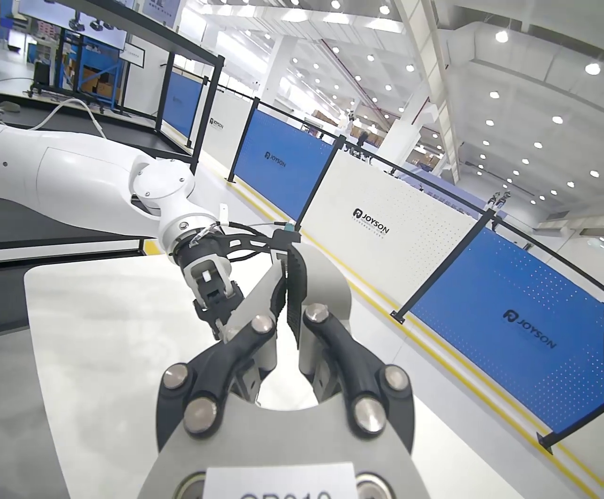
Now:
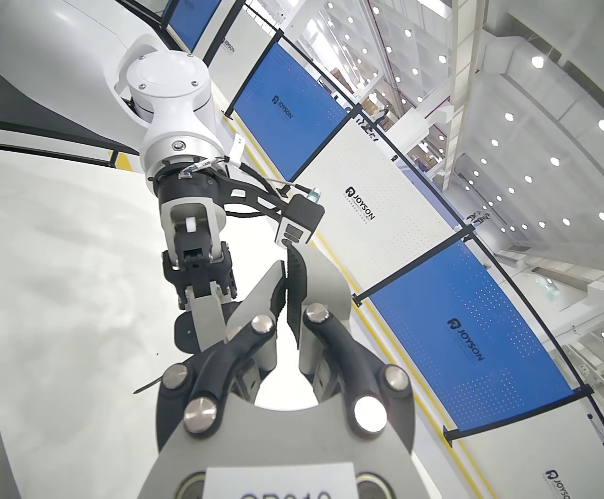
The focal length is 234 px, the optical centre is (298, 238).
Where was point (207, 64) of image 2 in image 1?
[197, 149]
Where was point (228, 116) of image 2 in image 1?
[231, 181]
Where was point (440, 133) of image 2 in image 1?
[432, 132]
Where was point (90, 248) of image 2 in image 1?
[133, 324]
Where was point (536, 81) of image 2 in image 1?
[507, 53]
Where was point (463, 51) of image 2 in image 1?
[426, 54]
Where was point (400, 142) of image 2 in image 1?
[395, 153]
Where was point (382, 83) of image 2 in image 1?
[362, 108]
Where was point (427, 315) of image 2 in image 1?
[478, 314]
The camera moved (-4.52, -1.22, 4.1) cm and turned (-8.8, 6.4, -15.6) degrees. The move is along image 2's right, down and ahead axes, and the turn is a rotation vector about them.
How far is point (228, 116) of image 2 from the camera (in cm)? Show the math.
Same point in image 1: (231, 181)
Lens distortion: small
With the camera's turn undone = (231, 181) rotated by (8.8, -6.4, 15.6) degrees = (222, 117)
Disparity in x = 222 - 228 = -6 px, too small to triangulate
Depth ≈ 189.6 cm
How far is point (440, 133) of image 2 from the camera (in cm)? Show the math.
Same point in image 1: (432, 132)
Lens distortion: small
With the camera's turn undone = (432, 132) rotated by (8.8, -6.4, 15.6) degrees = (435, 133)
Disparity in x = 435 - 440 = -5 px, too small to triangulate
Depth ≈ 407.4 cm
